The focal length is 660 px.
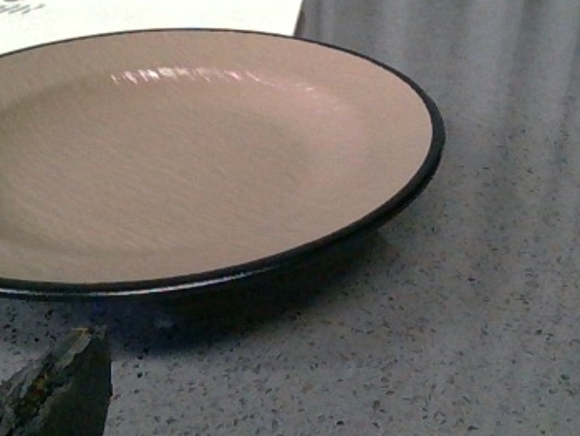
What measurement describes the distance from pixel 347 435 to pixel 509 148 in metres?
0.211

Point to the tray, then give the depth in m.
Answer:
[30,15], 0.556 m

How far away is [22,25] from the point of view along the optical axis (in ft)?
1.754

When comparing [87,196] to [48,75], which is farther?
[48,75]

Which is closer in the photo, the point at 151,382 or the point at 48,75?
the point at 151,382

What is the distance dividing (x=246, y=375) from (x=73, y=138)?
6.10 inches

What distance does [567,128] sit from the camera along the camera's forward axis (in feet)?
1.203

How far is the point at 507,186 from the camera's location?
31.1cm

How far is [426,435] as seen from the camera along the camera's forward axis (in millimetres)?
188

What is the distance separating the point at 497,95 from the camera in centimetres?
41.0

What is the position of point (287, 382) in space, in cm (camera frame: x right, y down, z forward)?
(-0.1, 5.1, 20.6)

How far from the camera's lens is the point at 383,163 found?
0.804 feet

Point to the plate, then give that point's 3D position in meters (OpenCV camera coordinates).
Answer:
(146, 146), at (-0.066, -0.033, 0.304)

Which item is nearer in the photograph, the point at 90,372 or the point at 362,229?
the point at 90,372

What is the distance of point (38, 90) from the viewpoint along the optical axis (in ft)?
1.031

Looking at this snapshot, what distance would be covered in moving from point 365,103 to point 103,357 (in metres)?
0.214

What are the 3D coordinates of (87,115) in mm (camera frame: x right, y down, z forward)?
(-98, -50, 320)

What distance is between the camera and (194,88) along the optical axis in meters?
0.338

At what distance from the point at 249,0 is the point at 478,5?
0.211m
